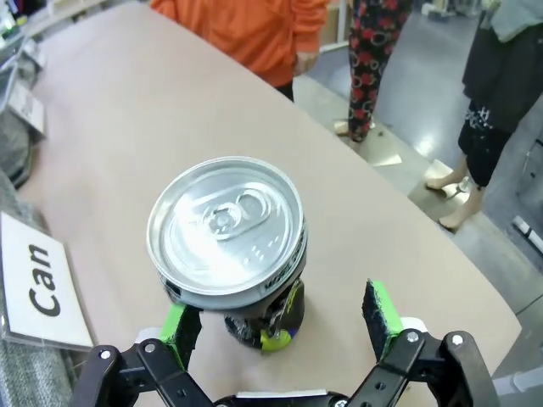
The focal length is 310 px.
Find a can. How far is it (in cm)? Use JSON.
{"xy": [226, 228], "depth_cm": 10.2}
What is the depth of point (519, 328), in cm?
18.6
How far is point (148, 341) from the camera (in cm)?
9.4
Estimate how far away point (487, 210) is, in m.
1.324
